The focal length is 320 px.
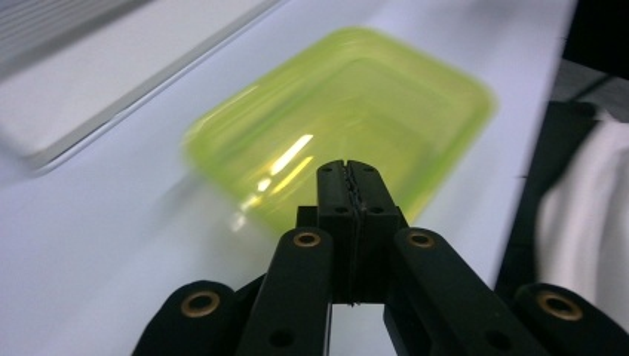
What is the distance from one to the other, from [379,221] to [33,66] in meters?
0.275

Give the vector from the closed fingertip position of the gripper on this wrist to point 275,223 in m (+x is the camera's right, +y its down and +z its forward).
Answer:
(-0.032, 0.019, 0.069)

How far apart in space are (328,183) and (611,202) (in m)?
0.251

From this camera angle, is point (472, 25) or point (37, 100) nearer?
point (37, 100)

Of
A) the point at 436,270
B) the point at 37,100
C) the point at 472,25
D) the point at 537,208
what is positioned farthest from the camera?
the point at 472,25

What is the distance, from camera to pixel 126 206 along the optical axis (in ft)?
0.598

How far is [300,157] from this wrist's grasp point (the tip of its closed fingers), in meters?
0.102

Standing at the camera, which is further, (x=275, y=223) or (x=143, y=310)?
(x=275, y=223)

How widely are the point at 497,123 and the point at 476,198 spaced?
0.243ft

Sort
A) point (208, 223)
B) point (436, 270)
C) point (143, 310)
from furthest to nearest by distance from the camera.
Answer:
point (208, 223)
point (143, 310)
point (436, 270)

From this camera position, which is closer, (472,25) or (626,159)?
(626,159)

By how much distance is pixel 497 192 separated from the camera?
0.201 m

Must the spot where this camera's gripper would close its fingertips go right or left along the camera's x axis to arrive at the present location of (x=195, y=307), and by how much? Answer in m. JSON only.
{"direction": "left", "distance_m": 0.032}

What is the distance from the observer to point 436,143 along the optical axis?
8.80 inches

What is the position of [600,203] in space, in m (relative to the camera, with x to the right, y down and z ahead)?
(0.211, 0.020, 0.234)

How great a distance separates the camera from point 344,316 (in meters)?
0.155

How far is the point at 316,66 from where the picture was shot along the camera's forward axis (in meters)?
0.262

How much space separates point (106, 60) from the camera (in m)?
0.234

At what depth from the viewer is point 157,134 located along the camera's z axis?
214 mm

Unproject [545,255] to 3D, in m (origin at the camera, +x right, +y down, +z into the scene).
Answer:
(0.161, 0.054, 0.221)

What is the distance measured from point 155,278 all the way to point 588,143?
34.4 centimetres

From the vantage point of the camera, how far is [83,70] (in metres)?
0.226

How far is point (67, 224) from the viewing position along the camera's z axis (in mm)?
174

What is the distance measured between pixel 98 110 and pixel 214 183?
9.3cm

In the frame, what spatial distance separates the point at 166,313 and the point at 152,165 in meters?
0.166

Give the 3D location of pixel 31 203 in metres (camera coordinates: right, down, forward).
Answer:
(-0.159, 0.015, 0.180)

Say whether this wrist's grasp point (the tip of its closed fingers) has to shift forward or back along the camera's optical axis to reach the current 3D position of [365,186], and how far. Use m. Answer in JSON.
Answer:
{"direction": "back", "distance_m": 0.019}
